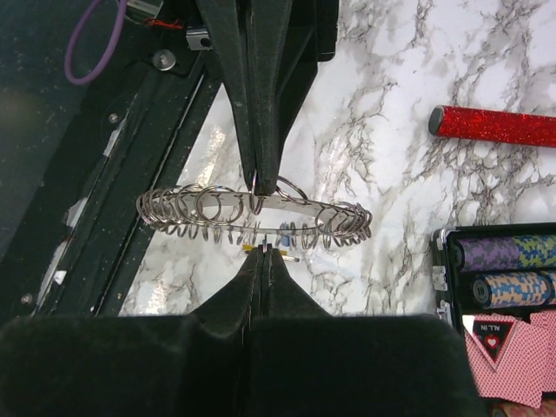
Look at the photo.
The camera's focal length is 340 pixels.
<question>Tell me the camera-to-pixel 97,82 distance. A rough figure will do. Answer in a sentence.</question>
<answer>I'd say 0.44 m.</answer>
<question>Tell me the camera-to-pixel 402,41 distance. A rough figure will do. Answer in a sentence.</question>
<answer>I'd say 0.48 m.</answer>
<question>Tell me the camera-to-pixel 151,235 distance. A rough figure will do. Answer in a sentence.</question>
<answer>I'd say 0.42 m.</answer>
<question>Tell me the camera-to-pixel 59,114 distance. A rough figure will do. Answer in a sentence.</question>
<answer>I'd say 0.43 m.</answer>
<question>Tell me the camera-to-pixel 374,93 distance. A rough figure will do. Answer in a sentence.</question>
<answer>I'd say 0.46 m.</answer>
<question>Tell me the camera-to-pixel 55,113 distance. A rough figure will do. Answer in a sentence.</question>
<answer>I'd say 0.43 m.</answer>
